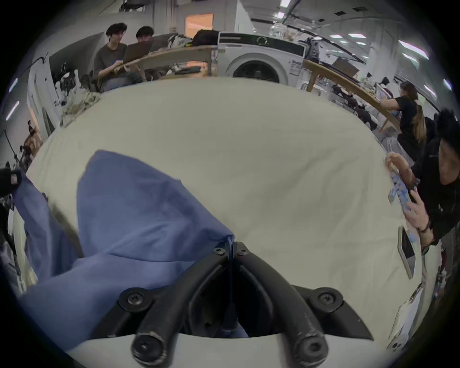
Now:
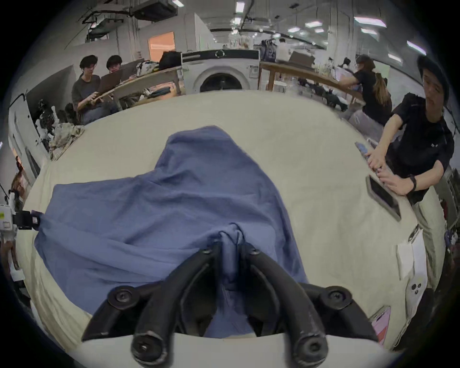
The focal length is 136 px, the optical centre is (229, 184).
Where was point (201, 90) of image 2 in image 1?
[234, 75]
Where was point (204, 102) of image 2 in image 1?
[238, 88]
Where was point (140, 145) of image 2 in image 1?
[152, 128]
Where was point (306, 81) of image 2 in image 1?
[340, 90]
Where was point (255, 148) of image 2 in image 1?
[302, 168]
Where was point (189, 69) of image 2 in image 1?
[225, 51]
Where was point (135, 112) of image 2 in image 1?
[159, 87]
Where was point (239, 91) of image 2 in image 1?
[279, 85]
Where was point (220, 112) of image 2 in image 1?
[258, 104]
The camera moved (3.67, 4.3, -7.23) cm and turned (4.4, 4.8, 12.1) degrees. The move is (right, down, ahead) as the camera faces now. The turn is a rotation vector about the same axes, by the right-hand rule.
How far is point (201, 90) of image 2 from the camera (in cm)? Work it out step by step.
Match in image 1: (234, 75)
Lens distortion: too large to triangulate
Depth by eye ≈ 91.9 cm
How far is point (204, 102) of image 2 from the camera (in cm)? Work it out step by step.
Match in image 1: (238, 88)
Lens distortion: too large to triangulate
Depth by eye ≈ 49.4 cm
